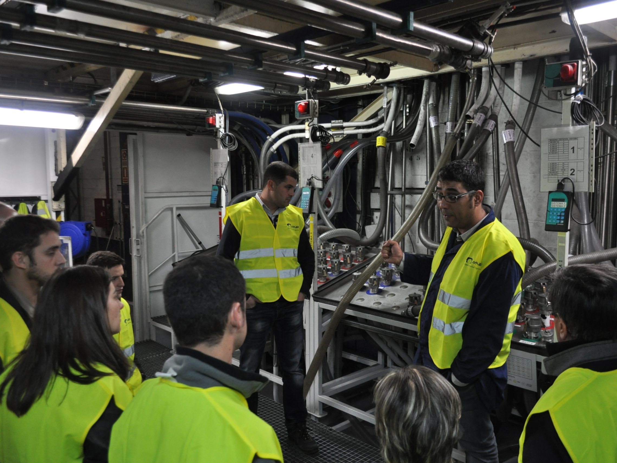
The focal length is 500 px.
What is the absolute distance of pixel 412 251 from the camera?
173 inches

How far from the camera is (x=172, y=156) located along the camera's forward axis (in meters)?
5.78

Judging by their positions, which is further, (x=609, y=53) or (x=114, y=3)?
(x=609, y=53)

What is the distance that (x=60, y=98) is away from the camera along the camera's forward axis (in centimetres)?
403

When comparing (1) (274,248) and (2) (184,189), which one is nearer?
(1) (274,248)

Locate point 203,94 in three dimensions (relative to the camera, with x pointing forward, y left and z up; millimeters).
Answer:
(5157, 1088, 1420)

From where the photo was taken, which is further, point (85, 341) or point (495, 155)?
point (495, 155)

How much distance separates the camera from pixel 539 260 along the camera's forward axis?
3.83 meters

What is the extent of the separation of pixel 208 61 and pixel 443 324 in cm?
195

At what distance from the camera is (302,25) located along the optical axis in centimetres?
290

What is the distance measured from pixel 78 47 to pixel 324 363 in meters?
2.70

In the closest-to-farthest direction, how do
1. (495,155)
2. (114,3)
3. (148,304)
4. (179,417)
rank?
(179,417) < (114,3) < (495,155) < (148,304)

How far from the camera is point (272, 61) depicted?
116 inches

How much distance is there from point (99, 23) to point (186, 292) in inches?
99.3

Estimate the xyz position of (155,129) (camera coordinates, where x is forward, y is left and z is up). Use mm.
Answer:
(5557, 1707, 1140)

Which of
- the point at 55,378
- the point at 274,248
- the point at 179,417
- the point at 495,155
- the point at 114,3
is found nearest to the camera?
the point at 179,417

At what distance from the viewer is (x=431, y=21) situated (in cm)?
291

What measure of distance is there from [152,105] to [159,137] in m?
1.02

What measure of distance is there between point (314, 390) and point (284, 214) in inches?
52.3

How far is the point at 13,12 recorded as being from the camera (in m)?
1.99

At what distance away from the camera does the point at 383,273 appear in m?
3.65

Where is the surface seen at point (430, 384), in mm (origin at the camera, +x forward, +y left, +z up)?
(1120, -276, -345)

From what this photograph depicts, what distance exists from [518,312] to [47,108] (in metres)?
3.81
